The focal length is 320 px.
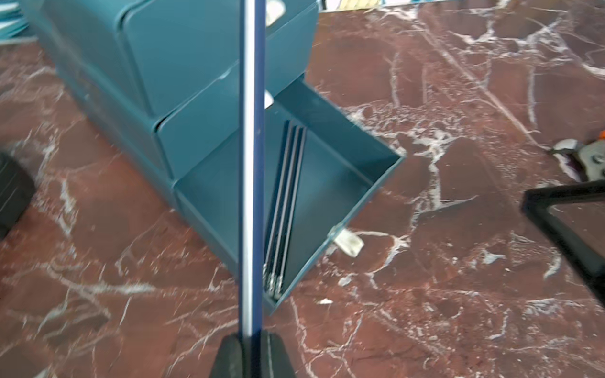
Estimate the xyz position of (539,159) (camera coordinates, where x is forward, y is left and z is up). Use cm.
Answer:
(44.6, -28.4, 3.7)

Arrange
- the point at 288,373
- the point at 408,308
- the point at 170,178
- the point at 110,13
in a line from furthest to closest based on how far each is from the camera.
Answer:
the point at 408,308
the point at 170,178
the point at 110,13
the point at 288,373

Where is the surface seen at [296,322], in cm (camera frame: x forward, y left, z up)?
(30.7, 0.9, -11.4)

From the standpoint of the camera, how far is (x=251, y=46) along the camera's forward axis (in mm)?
82

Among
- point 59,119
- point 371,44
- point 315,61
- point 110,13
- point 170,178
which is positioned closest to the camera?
point 110,13

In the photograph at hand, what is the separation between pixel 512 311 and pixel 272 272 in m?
0.230

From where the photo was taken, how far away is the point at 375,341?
1.026ft

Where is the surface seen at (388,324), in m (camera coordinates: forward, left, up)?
(0.323, -0.075, -0.115)

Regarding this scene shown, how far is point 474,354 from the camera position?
0.326 m

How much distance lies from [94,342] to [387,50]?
504 mm

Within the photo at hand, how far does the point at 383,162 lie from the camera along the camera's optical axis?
0.353m

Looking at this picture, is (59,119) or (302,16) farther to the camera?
(59,119)

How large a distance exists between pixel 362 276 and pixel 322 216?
67 millimetres

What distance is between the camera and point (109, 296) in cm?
28.3

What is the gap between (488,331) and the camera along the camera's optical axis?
0.337 metres

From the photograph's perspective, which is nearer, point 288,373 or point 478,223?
point 288,373

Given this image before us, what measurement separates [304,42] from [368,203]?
0.177 m

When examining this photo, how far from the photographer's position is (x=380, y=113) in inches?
17.39

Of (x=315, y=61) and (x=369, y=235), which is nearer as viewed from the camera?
(x=369, y=235)

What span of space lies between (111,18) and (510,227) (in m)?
0.418

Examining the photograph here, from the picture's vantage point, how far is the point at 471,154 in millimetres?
434

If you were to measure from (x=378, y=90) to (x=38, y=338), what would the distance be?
464mm

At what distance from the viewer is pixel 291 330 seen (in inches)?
11.91
